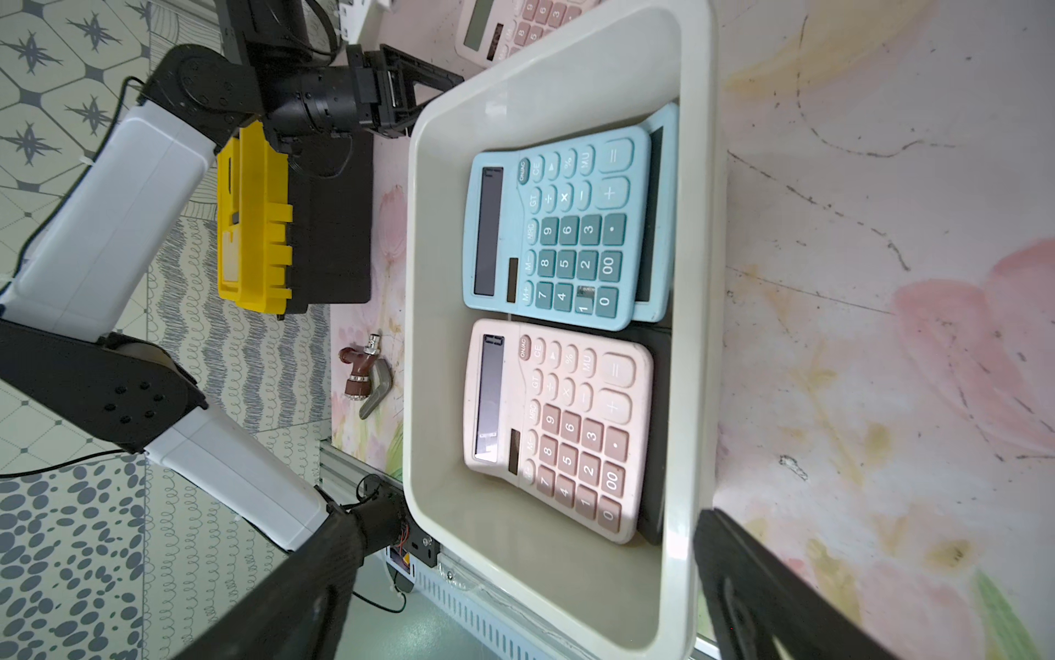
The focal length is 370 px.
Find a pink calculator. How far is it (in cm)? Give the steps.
Location: (558, 388)
Opposite edges: (544, 502), (567, 331)
Apparent size = √((567 - 544)² + (502 - 331)²) = 173 px
True size ≈ 11.8 cm
Distance = focal length · true size / apparent size = 370 · 11.8 / 173 = 25.2 cm
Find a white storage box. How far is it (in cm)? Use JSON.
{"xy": [632, 58], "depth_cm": 19.3}
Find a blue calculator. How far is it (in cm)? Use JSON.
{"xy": [569, 204], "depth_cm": 25.6}
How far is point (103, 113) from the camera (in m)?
0.546
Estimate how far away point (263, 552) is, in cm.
69.5
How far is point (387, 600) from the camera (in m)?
0.581
